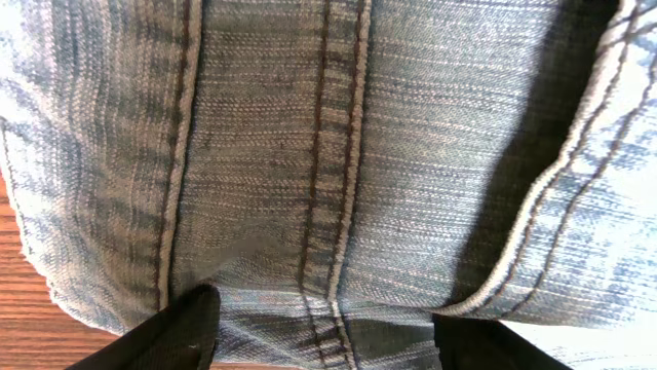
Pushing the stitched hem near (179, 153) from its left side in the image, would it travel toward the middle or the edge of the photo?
the middle
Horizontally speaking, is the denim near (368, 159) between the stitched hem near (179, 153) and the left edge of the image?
no
